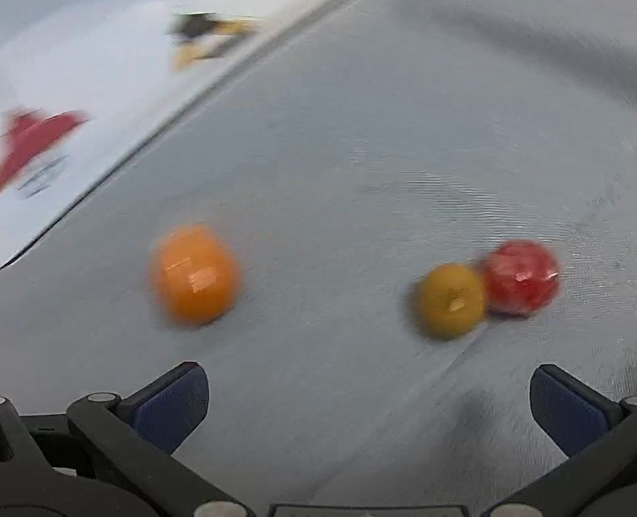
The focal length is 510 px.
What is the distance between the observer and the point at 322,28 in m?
0.284

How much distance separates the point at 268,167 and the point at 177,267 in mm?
75

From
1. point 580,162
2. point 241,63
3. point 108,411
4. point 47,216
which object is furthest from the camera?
point 241,63

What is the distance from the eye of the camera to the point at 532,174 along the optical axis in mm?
210

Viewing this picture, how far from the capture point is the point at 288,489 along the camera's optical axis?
0.163 meters

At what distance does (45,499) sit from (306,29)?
0.945 feet

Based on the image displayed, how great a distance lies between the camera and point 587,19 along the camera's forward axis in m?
0.251

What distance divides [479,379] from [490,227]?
6.6 cm

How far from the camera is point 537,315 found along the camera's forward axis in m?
0.178

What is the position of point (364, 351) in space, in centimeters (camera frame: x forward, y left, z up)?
(18.4, -1.7, -3.4)

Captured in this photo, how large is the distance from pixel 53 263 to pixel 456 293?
193 millimetres

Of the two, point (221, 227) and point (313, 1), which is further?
point (313, 1)

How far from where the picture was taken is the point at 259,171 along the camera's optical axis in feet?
0.776

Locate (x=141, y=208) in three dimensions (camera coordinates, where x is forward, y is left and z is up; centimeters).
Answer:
(23.9, 8.8, 2.4)

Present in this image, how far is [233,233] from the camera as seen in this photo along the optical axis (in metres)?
0.221

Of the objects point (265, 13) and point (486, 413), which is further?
point (265, 13)

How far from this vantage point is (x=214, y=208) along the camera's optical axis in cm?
23.0

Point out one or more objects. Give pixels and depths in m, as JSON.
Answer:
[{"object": "small yellow fruit", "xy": [450, 300], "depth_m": 0.176}, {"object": "red fruit", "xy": [520, 277], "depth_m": 0.173}, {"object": "orange fruit", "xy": [193, 274], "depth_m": 0.186}]
